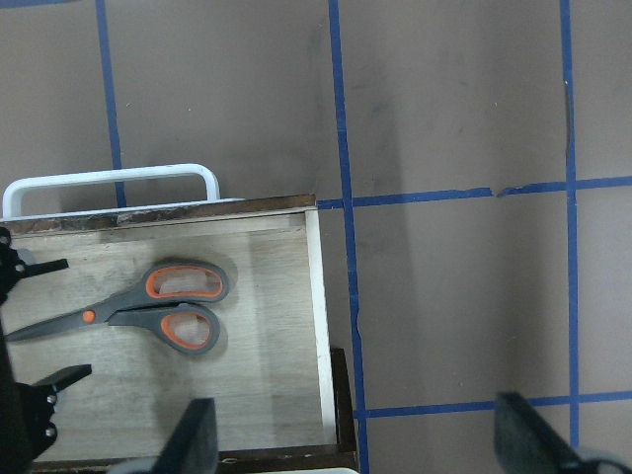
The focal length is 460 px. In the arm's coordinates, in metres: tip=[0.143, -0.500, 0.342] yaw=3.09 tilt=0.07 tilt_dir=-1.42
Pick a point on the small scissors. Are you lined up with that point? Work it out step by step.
Small scissors: pixel (156, 305)
Where the gripper would land: (336, 280)
Offset right in the picture ≈ -0.151 m
Offset up in the picture ≈ -0.002 m
Picture right, in the arm's axes = (cos(yaw), sin(yaw)) = (cos(3.09), sin(3.09)) = (-0.999, 0.052)
Picture up, in the arm's axes = (-sin(yaw), cos(yaw)) = (-0.052, -0.999)
Move = offset right × picture right + offset up × picture up = -0.151 × (-0.999, 0.052) + (-0.002) × (-0.052, -0.999) = (0.151, -0.006) m
New position = tip + move = (0.143, -0.500) + (0.151, -0.006) = (0.294, -0.506) m
Length of the move = √(0.151² + (-0.006)²) = 0.151 m
Lined up (within 0.02 m)? 0.151 ≥ 0.02, so no
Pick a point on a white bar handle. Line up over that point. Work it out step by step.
White bar handle: pixel (18, 188)
Where the gripper would land: (336, 280)
Offset right in the picture ≈ -0.245 m
Offset up in the picture ≈ 0.095 m
Picture right, in the arm's axes = (cos(yaw), sin(yaw)) = (cos(3.09), sin(3.09)) = (-0.999, 0.052)
Picture up, in the arm's axes = (-sin(yaw), cos(yaw)) = (-0.052, -0.999)
Move = offset right × picture right + offset up × picture up = -0.245 × (-0.999, 0.052) + 0.095 × (-0.052, -0.999) = (0.240, -0.108) m
New position = tip + move = (0.143, -0.500) + (0.240, -0.108) = (0.383, -0.608) m
Length of the move = √(0.240² + (-0.108)²) = 0.263 m
Lined up before the move (within 0.02 m)? 0.263 ≥ 0.02, so no
